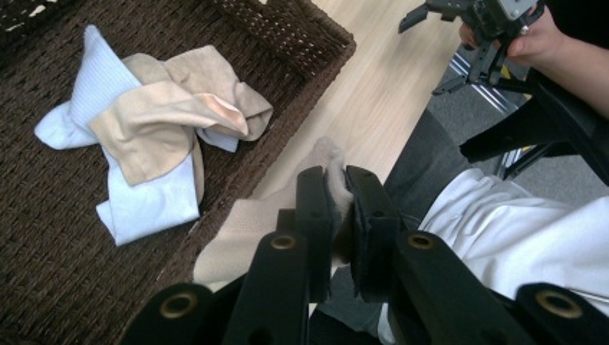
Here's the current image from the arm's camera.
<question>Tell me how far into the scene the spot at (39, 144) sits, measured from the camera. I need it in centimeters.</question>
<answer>approx. 29.3 cm</answer>
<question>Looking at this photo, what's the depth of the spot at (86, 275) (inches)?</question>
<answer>approx. 11.6 in</answer>
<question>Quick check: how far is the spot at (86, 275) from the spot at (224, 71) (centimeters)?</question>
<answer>approx. 24.2 cm</answer>
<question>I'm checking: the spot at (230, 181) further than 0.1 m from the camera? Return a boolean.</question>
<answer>true</answer>
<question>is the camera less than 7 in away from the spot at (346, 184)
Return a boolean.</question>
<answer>true</answer>
